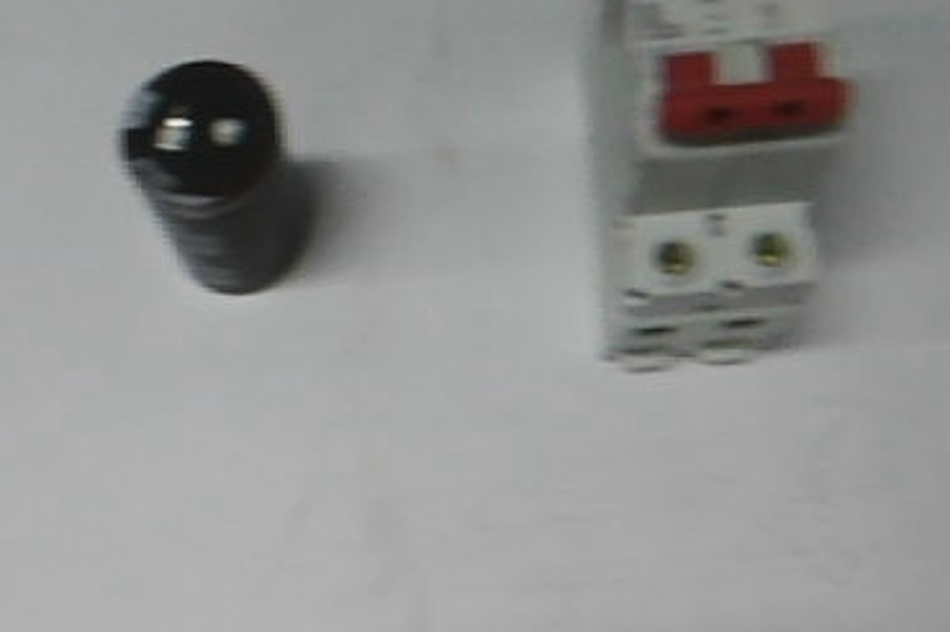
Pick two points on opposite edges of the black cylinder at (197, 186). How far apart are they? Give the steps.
True span ≈ 2.7 cm
Edge pixels: (152, 210), (280, 145)
Span in pixels = sqrt((280 - 152)^2 + (210 - 145)^2) = 144 px
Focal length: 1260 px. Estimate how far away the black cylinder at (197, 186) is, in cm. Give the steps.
Depth = focal length * true span / span in pixels = 1260 * 2.7 / 144 = 23.6 cm
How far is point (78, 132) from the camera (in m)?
0.29
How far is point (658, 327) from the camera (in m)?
0.25
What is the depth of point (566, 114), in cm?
28.9
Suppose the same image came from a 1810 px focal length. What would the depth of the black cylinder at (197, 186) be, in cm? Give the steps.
Depth = focal length * true span / span in pixels = 1810 * 2.7 / 144 = 33.9 cm
